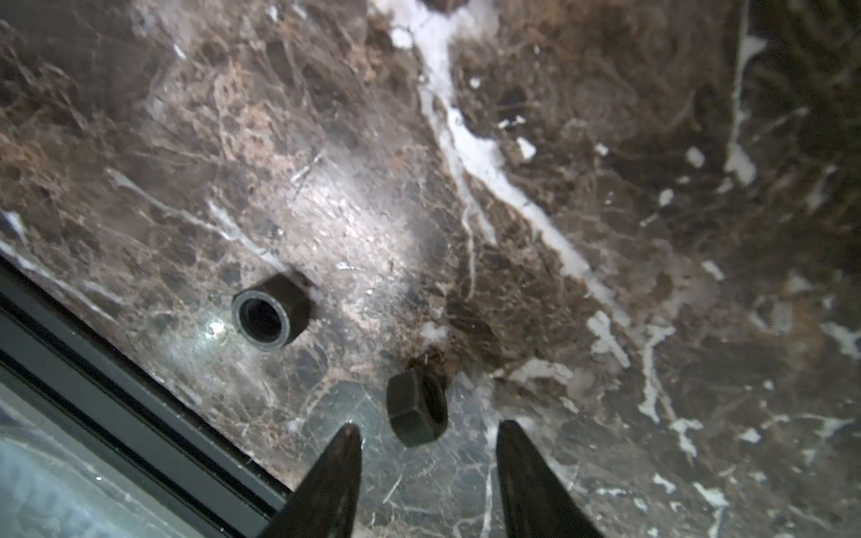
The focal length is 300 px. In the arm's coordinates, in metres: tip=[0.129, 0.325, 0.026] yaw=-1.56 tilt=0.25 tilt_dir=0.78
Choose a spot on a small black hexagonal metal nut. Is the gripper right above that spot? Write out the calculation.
Small black hexagonal metal nut: at (417, 405)
Spot straight below the gripper: (427, 439)
Offset right in the picture ≈ -0.002 m
Offset up in the picture ≈ 0.014 m
Picture right, in the arm's axes = (cos(yaw), sin(yaw)) = (cos(-1.56), sin(-1.56)) = (0.011, -1.000)
Picture up, in the arm's axes = (-sin(yaw), cos(yaw)) = (1.000, 0.011)
Move = offset right · picture right + offset up · picture up = -0.002 · (0.011, -1.000) + 0.014 · (1.000, 0.011) = (0.014, 0.002) m
Goal = tip + move = (0.129, 0.325) + (0.014, 0.002) = (0.143, 0.327) m
Length of the move = √(0.014² + 0.002²) = 0.014 m
Lined up (within 0.02 m)? 0.014 < 0.02, so yes
